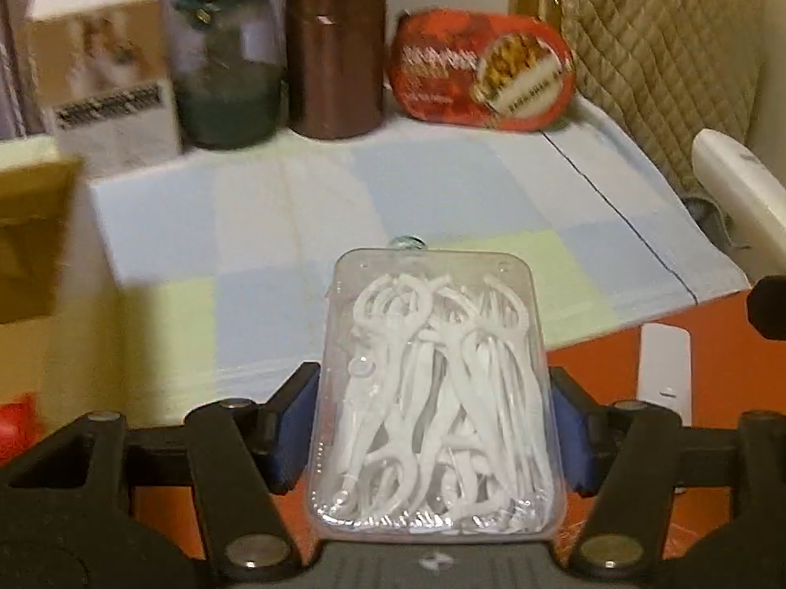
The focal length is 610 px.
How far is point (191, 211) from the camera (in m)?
0.53
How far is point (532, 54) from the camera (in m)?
0.65
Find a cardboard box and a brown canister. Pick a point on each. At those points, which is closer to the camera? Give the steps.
Cardboard box: pixel (96, 38), depth ≈ 47.8 cm
Brown canister: pixel (336, 16), depth ≈ 58.0 cm
Compare the depths: 47.8 < 58.0
Closer to the camera: cardboard box
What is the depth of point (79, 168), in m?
0.34
